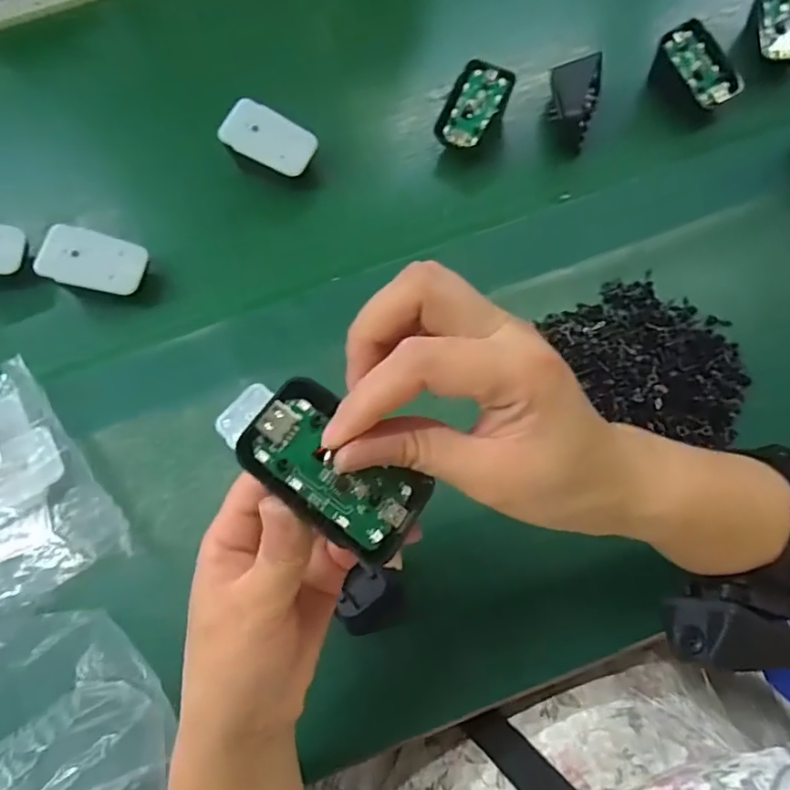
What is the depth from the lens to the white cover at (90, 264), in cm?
40.4
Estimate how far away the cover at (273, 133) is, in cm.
43.4
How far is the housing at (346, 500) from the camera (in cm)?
20.8
